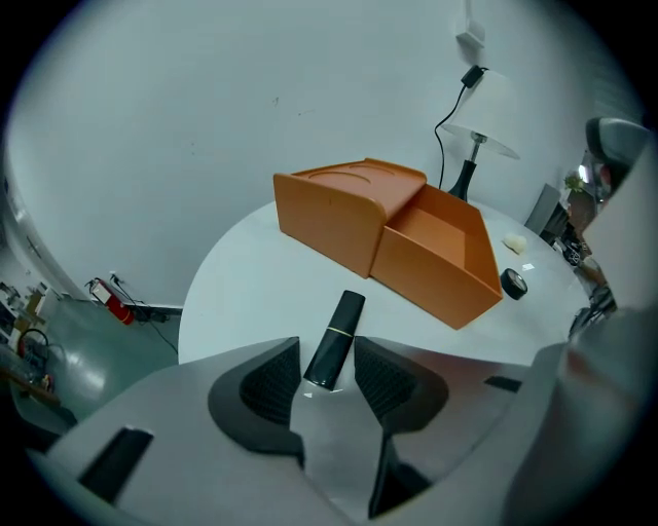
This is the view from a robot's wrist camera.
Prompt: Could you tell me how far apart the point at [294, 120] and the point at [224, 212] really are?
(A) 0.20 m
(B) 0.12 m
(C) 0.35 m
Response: C

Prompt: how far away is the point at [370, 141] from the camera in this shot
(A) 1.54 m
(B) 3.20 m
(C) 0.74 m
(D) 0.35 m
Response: D

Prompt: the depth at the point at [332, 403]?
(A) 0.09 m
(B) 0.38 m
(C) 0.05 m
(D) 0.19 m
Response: A

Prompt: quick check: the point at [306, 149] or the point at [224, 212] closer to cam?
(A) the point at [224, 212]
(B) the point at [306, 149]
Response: B

